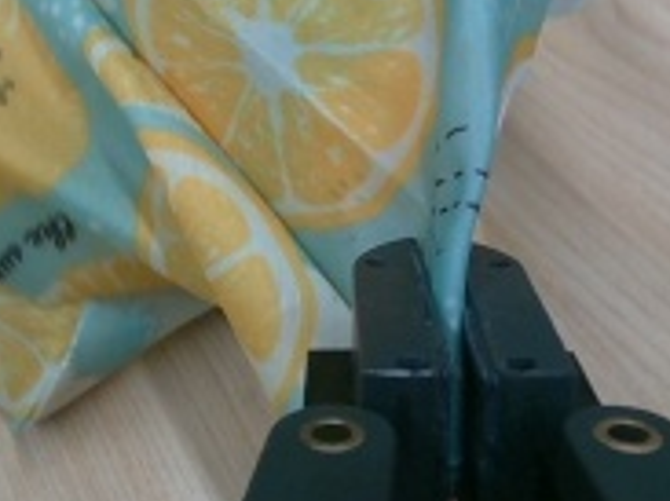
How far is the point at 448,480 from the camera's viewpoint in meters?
0.083

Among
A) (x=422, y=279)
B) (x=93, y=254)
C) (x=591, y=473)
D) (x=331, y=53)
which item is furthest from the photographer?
(x=93, y=254)

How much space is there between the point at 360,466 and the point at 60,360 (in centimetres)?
10.2

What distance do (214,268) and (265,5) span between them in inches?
1.76

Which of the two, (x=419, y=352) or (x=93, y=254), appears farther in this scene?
(x=93, y=254)

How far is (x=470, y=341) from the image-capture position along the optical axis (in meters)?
0.084

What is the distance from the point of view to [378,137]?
12.5 cm

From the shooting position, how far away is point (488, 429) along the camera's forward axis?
0.077 meters

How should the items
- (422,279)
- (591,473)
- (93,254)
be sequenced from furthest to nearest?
(93,254)
(422,279)
(591,473)

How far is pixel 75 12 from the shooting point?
5.80 inches

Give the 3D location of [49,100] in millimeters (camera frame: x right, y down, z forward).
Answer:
(-52, -27, 146)

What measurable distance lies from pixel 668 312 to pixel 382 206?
0.271ft

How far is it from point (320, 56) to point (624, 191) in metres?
0.096

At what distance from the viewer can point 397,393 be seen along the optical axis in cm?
7.8

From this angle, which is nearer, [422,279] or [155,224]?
[422,279]

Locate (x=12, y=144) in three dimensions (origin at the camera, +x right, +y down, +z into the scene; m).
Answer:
(-0.058, -0.019, 0.144)

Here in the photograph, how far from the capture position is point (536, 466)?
76 millimetres

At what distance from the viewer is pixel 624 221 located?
0.185m

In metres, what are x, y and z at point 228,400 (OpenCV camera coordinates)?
(-0.021, 0.030, 0.160)

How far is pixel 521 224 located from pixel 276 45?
0.263 feet

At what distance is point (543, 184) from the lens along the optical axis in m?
0.191

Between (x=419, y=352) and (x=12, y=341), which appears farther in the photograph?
(x=12, y=341)

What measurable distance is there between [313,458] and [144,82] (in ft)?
0.318
